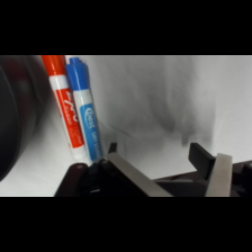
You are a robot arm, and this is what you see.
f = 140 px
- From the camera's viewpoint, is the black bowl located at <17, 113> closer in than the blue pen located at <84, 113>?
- Yep
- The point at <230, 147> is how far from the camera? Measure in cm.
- 17.8 cm
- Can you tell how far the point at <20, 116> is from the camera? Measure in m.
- 0.094 m
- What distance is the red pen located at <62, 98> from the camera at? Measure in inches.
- 5.3 in
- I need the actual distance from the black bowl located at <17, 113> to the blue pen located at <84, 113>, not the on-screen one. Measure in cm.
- 5.8 cm
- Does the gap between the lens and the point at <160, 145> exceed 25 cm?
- Nope
